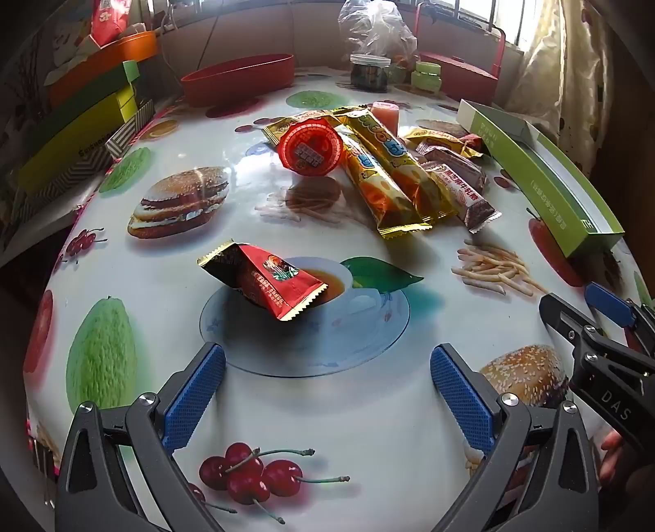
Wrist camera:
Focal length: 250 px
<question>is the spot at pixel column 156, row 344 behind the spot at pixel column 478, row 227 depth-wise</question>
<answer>No.</answer>
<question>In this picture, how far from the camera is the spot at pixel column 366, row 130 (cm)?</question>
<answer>17.5 cm.</answer>
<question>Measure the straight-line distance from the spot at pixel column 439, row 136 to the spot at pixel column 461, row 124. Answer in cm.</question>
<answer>12.1 cm.</answer>
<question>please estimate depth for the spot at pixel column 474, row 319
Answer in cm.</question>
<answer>12.2 cm.</answer>
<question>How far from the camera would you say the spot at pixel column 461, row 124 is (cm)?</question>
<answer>26.0 cm.</answer>
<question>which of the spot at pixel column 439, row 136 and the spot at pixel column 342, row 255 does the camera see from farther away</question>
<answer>The spot at pixel column 439, row 136.</answer>
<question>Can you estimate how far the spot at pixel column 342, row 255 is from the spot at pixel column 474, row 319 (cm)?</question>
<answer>8.5 cm.</answer>
